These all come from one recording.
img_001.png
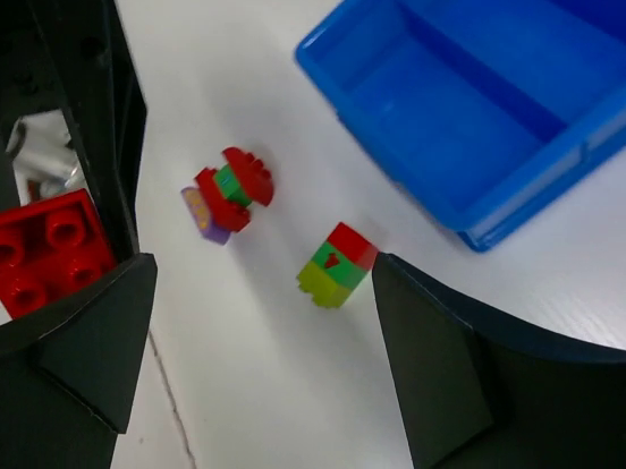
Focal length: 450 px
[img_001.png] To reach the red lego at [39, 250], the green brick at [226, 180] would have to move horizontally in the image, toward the left.
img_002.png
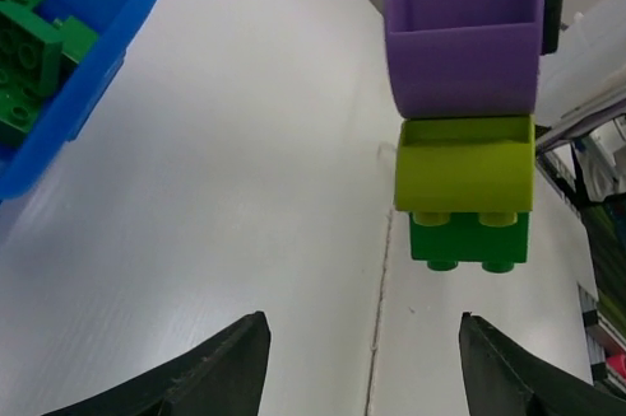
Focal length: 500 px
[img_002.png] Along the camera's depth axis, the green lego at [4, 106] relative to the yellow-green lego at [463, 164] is farther.
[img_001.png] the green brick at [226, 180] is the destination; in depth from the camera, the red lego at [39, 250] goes farther
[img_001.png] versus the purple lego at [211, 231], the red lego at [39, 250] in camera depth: closer
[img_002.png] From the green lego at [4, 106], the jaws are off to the right as seen in the photo.
